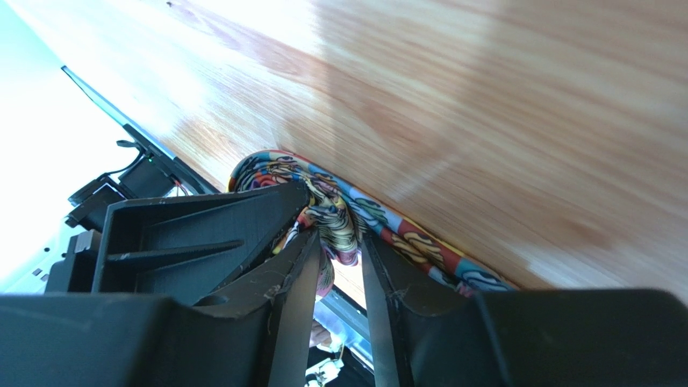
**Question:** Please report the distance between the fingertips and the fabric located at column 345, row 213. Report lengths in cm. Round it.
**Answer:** Something like 1 centimeter.

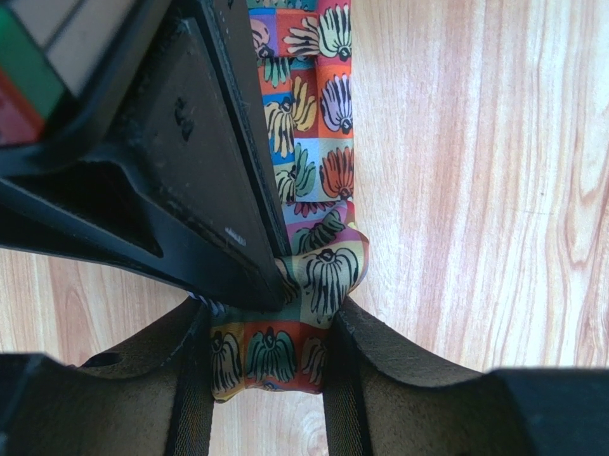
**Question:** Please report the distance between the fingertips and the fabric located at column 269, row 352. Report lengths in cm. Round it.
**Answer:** Something like 4 centimeters.

